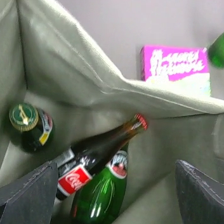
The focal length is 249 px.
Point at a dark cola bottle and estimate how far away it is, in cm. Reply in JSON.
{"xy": [91, 160], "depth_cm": 36.4}
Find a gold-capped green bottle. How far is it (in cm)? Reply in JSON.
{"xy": [30, 125], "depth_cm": 25.6}
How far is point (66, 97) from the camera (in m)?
0.38
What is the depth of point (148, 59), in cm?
47.5
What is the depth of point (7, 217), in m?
0.08
